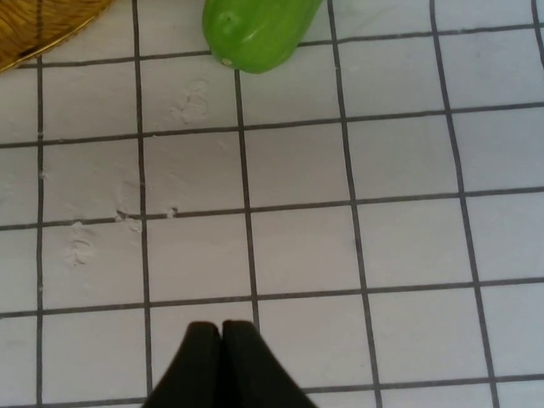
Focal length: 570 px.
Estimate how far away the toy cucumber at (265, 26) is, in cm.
25.6
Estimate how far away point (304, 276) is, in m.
0.257
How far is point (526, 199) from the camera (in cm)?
25.9
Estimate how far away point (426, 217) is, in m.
0.260
